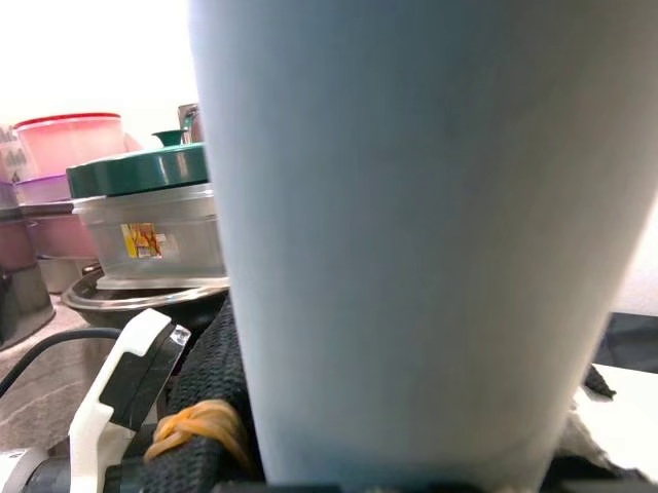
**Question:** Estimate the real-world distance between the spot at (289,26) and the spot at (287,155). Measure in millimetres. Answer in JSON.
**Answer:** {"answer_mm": 13}

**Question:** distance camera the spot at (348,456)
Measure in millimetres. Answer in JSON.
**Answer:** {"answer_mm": 62}

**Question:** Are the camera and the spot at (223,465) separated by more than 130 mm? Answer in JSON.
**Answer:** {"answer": false}

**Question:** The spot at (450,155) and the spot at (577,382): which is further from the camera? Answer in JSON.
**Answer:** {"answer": "spot at (577,382)"}

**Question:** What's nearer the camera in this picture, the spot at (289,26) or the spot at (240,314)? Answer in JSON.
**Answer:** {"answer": "spot at (289,26)"}

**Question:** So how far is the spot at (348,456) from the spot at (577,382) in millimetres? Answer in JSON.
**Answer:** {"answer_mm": 36}

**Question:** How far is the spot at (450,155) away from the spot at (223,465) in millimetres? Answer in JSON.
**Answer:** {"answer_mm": 63}

